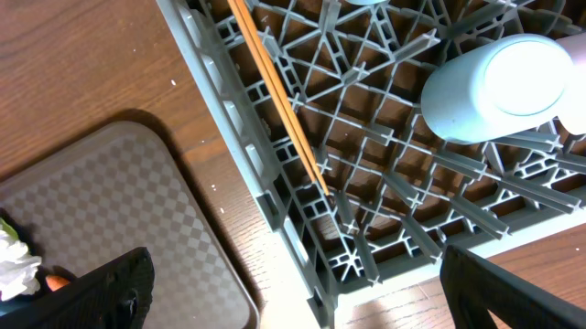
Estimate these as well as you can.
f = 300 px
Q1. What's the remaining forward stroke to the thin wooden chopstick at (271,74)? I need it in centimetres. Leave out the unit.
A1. 21.8

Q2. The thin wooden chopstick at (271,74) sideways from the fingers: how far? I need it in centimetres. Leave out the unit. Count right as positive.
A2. -1.9

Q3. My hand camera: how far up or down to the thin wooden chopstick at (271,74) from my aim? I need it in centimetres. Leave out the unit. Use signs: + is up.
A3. +3.1

